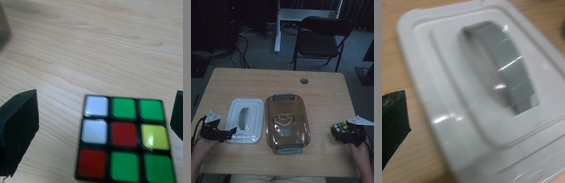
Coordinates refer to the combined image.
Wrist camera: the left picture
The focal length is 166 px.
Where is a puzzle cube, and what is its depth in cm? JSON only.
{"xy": [124, 139], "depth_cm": 10.0}
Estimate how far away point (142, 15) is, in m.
0.269
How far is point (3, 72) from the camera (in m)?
0.211
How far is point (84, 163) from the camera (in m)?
0.093
